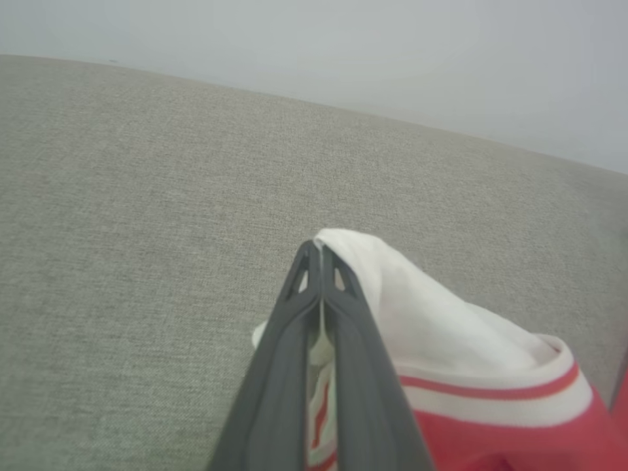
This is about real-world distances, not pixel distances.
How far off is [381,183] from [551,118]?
1.581 ft

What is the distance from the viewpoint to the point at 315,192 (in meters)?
0.236

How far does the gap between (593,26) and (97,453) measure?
695mm

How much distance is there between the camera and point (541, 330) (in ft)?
0.612

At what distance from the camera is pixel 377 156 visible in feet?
0.952

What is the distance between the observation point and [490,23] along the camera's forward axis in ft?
1.413

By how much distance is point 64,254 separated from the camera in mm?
171

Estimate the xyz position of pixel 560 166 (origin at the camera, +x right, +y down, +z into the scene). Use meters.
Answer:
(0.288, -0.081, 0.349)

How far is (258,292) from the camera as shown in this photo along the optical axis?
17.4 cm

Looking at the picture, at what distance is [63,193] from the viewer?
0.648ft

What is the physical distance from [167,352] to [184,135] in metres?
0.177

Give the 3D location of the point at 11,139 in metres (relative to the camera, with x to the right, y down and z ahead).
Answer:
(-0.207, -0.066, 0.225)

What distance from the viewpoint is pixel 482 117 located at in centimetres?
53.3

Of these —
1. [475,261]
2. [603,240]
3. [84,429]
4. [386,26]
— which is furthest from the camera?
[386,26]

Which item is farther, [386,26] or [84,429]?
[386,26]

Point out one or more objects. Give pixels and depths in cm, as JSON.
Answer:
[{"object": "plain pale wall", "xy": [379, 52], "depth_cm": 46.9}]

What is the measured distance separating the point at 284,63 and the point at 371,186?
0.339m

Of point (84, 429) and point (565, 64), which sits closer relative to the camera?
point (84, 429)
